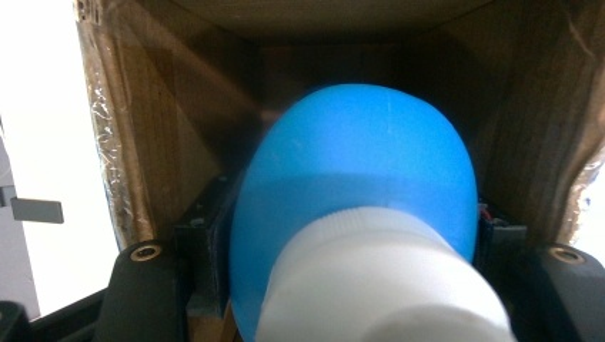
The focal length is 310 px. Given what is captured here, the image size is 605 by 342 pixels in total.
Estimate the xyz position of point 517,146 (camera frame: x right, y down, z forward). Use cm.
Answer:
(5.5, -0.7, 7.9)

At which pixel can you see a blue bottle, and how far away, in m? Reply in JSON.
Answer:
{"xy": [357, 177], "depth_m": 0.061}

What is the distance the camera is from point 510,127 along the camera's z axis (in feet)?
0.270

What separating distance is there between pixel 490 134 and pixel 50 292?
15.32 inches

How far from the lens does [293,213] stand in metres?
0.063

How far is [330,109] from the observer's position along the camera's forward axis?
2.48 inches

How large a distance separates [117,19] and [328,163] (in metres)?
0.051

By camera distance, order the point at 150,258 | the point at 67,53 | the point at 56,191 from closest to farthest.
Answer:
the point at 150,258 → the point at 67,53 → the point at 56,191

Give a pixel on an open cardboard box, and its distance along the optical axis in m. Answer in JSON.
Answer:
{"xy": [177, 128], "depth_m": 0.089}

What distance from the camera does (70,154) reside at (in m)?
0.259

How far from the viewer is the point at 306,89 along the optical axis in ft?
0.722

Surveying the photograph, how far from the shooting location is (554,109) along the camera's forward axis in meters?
0.067

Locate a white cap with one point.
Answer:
[378,284]

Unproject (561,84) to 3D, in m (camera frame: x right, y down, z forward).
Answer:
(0.055, -0.019, 0.066)

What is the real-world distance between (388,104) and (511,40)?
0.050 metres

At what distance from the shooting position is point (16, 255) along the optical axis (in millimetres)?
292

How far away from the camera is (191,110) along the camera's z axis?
0.099 meters

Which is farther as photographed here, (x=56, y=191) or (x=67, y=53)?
(x=56, y=191)

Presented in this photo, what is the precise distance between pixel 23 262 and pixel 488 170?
0.390m

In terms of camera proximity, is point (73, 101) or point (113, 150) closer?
point (113, 150)
